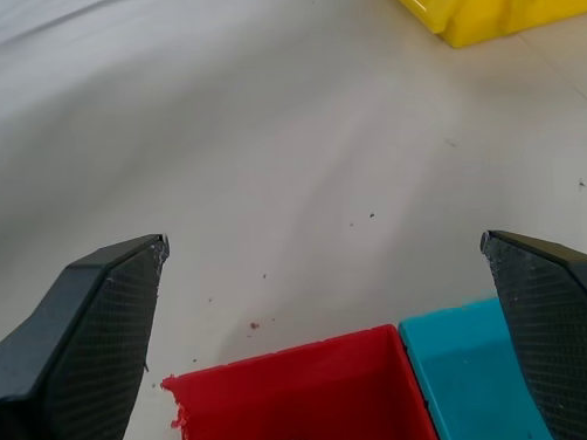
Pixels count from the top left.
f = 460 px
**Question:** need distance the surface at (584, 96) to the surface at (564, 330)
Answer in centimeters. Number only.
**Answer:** 23.5

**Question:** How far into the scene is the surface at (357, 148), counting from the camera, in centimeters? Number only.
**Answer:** 24.1

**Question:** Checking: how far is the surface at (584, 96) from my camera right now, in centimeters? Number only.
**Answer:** 25.4

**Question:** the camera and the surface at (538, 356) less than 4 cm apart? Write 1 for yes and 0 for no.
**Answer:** 0

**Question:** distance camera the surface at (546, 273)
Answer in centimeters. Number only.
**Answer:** 7.7

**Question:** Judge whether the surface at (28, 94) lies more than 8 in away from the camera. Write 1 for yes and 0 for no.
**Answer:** 1

